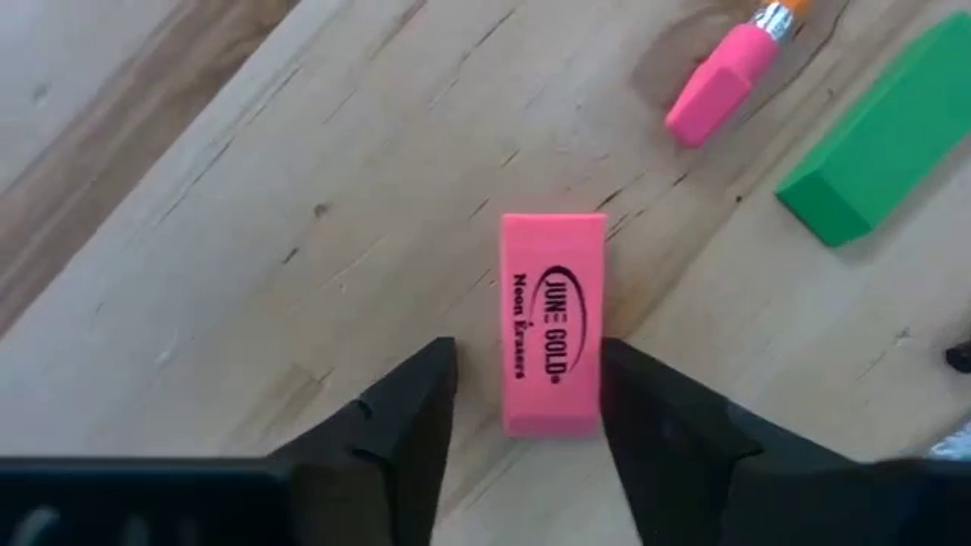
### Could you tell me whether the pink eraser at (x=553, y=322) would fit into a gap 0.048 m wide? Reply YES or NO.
YES.

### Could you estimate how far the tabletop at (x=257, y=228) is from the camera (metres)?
About 0.100 m.

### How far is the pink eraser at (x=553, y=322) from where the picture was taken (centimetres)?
About 9.8 cm.

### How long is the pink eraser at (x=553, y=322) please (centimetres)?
About 4.6 cm.

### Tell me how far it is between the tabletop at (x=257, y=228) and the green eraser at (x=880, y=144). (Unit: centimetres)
About 12.8 cm.

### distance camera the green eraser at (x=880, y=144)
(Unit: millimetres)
About 99 mm.

